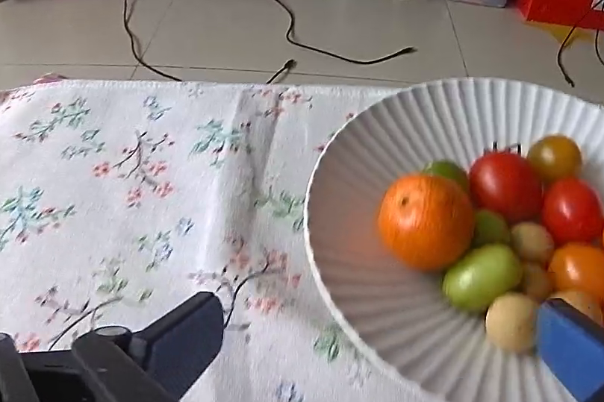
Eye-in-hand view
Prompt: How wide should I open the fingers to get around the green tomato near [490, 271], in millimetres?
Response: I'd say 23 millimetres.

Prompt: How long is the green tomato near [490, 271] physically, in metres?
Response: close to 0.035 metres

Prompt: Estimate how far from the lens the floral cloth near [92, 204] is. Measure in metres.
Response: Approximately 0.277 metres.

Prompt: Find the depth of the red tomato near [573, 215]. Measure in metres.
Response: I'd say 0.260 metres.

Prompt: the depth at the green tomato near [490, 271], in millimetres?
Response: I'd say 230 millimetres.

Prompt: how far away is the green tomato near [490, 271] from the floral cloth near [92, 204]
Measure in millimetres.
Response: It's about 212 millimetres.

